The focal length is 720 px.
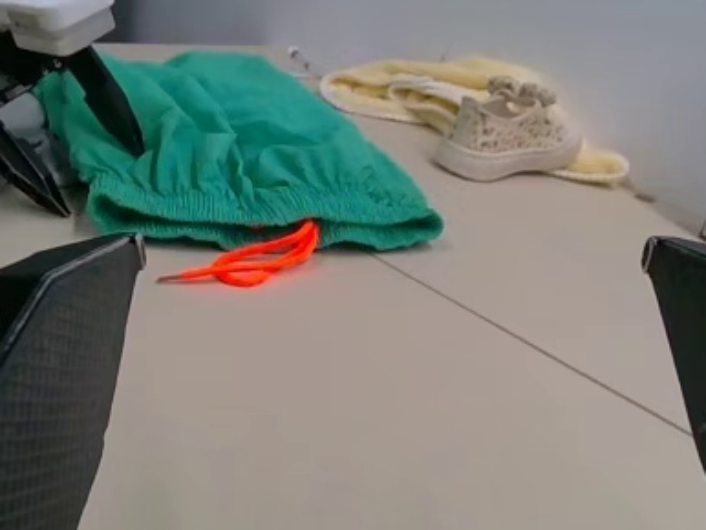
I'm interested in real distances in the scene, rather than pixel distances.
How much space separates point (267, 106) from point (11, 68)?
18.4 cm

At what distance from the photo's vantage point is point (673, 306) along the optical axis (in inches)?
3.73

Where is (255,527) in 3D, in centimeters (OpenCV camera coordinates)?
(-3.2, 8.5, 23.7)

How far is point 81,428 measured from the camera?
0.260 feet

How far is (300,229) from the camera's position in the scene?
0.42 m

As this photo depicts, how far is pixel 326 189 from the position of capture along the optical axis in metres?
0.46

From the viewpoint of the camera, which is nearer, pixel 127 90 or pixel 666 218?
pixel 127 90

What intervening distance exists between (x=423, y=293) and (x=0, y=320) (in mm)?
379

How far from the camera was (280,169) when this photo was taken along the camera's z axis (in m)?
0.46

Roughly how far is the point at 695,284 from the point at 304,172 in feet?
1.25

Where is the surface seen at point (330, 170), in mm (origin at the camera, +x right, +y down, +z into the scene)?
(-15, -61, 464)

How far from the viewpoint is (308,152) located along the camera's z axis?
467 millimetres

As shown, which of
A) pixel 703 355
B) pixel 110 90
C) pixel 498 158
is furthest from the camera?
pixel 498 158

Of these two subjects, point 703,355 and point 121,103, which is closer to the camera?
point 703,355

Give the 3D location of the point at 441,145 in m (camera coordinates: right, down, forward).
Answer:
(0.083, -0.113, 0.673)

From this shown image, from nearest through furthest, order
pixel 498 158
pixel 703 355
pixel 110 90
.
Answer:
pixel 703 355 < pixel 110 90 < pixel 498 158

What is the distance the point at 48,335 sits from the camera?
0.233ft

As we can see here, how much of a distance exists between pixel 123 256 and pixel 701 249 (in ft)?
0.25

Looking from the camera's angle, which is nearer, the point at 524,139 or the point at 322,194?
the point at 322,194

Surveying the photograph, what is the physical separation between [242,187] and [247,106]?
10.0 cm

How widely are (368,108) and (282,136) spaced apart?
0.29 metres

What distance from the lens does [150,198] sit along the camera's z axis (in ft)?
1.34

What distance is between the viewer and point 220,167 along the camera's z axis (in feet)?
1.47
